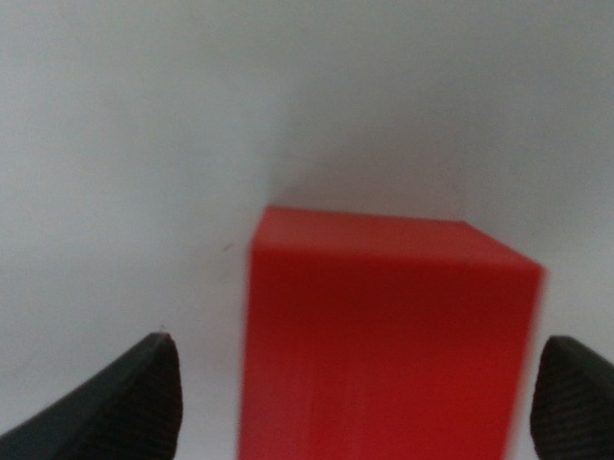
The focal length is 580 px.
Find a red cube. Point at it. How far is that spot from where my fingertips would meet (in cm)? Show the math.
Where the fingertips would meet: at (355, 385), depth ≈ 11.9 cm
Red cube: at (392, 297), depth ≈ 11.7 cm
Ahead = object depth − fingertip depth = 11.7 − 11.9 = -0.2 cm
Right of the fingertips ≈ 0.7 cm
Down from the fingertips ≈ -1.8 cm
Distance = √(ahead² + right² + down²) = √((-0.2)² + 0.7² + (-1.8)²) = 1.9 cm
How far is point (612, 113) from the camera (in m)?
0.153
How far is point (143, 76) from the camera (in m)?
0.144
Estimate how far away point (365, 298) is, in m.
0.116
